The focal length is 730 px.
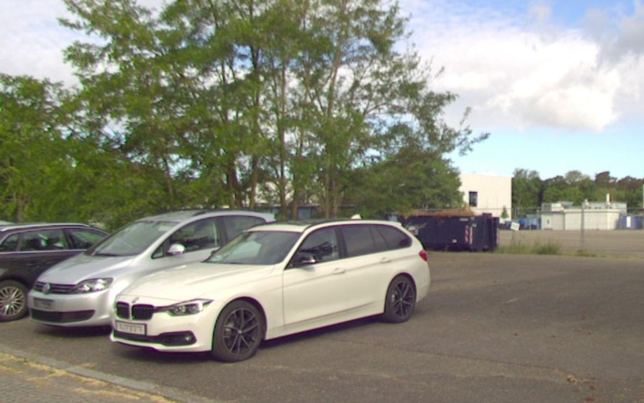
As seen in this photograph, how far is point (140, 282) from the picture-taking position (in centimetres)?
860

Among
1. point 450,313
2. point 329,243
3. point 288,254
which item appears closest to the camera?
point 288,254

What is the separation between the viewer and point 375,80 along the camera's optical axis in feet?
70.3

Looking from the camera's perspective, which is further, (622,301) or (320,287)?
(622,301)

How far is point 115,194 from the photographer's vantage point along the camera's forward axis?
55.1ft

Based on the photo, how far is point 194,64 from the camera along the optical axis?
18.3 m

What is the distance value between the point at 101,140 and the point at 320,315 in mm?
11202

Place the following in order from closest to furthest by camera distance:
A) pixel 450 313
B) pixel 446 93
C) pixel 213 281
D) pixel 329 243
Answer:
pixel 213 281 < pixel 329 243 < pixel 450 313 < pixel 446 93

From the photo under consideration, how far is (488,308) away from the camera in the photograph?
36.2ft

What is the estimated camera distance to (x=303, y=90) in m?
24.5

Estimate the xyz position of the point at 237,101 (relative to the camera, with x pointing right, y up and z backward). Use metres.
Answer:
(-1.86, 2.20, -16.99)

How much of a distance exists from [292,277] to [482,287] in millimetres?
6186

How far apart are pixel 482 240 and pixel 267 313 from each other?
24000mm

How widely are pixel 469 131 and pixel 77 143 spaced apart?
36.5 ft

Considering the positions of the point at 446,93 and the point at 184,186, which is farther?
the point at 446,93

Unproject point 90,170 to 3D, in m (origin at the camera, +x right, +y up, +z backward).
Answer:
(-5.01, 0.65, -16.77)

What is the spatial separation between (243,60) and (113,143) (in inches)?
163

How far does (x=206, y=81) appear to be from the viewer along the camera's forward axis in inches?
796

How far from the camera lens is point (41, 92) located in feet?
58.4

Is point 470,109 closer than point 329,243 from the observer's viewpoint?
No

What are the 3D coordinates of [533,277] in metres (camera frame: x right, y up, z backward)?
(4.57, -1.59, -15.41)

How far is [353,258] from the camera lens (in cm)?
940

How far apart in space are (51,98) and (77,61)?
1.04 m
